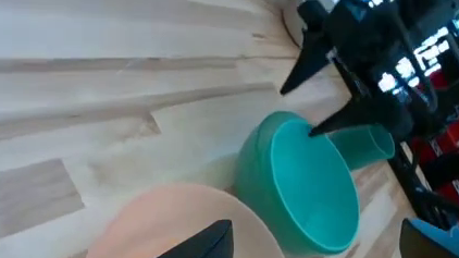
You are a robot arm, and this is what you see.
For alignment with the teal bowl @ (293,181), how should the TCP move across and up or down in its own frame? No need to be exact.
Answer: 0.01 m right, 0.10 m down
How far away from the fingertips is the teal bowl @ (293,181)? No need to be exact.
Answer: Approx. 0.33 m
